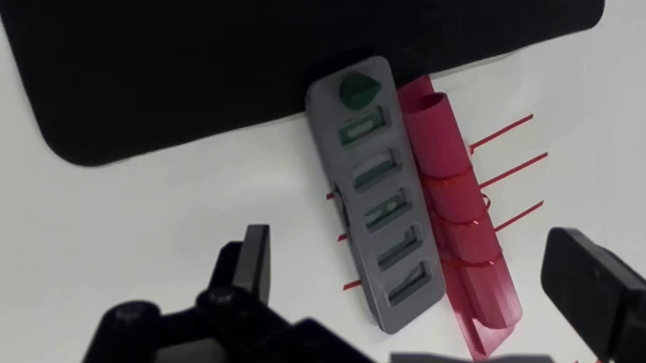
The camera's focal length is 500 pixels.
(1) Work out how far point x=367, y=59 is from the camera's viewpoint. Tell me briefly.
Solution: Close to 25 centimeters.
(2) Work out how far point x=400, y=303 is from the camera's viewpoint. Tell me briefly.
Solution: Close to 29 centimeters.
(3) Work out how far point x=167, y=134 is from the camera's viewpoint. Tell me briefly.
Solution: Close to 22 centimeters.
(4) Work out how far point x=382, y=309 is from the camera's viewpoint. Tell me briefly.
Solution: Close to 28 centimeters.
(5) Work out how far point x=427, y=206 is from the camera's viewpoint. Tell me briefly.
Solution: Close to 30 centimeters.
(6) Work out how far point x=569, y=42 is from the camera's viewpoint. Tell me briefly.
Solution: Close to 35 centimeters.
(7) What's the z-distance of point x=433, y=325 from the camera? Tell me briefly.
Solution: Approximately 32 centimeters.
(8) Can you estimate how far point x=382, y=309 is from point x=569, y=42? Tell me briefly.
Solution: Approximately 23 centimeters.
